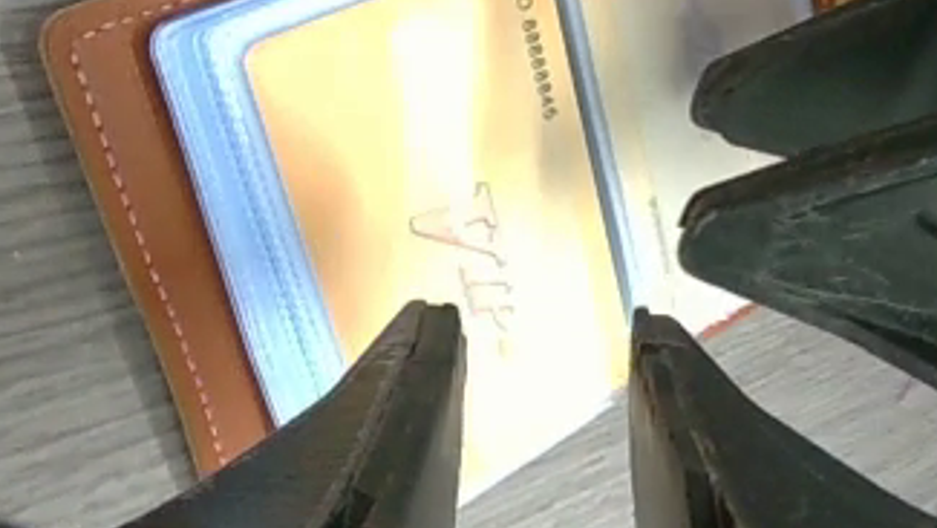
the tan credit card @ (422, 108) lateral side: left
